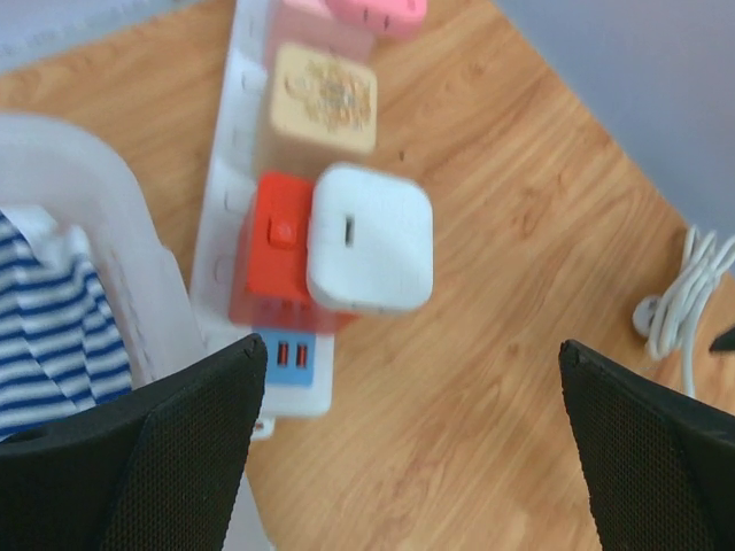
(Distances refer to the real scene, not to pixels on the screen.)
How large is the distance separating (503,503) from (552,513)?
4.0 centimetres

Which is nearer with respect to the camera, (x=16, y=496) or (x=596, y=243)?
(x=16, y=496)

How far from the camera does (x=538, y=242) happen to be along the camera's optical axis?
0.397 metres

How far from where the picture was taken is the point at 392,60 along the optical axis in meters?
0.405

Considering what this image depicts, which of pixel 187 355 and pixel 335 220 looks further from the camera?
pixel 335 220

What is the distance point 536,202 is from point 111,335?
33.2 centimetres

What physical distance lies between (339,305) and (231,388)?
0.095 metres

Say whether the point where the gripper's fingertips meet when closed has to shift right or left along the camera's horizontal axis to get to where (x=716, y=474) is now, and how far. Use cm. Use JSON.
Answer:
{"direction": "right", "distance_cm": 3.6}

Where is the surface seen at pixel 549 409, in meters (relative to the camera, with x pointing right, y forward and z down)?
(0.132, 0.348, 0.097)

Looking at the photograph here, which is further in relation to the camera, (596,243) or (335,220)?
(596,243)

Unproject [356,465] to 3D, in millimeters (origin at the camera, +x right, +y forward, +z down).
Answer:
(-6, 291, 111)

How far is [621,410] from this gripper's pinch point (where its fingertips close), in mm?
66

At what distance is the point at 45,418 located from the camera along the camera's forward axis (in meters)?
0.206

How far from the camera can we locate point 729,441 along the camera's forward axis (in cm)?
6.7

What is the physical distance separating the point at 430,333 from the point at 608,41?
1.202 feet

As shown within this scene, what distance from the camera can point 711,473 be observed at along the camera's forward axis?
0.066 metres

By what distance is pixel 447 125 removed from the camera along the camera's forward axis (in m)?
0.403

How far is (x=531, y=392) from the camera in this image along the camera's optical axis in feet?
1.139

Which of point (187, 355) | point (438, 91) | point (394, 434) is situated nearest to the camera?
point (187, 355)

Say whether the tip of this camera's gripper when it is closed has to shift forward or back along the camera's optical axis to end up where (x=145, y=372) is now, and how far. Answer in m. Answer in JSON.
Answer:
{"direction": "forward", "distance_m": 0.040}

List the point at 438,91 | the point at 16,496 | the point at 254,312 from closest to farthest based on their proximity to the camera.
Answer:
1. the point at 16,496
2. the point at 254,312
3. the point at 438,91

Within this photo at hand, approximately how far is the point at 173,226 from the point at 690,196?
50.8 cm

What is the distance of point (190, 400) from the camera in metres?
0.102

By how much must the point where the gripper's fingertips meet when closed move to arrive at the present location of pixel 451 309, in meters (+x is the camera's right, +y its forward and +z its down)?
(0.047, 0.199, 0.004)

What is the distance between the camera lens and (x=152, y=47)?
33.5 cm

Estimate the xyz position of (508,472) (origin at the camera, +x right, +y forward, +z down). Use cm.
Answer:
(9.4, 32.1, 13.1)

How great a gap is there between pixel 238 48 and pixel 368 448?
10.31 inches
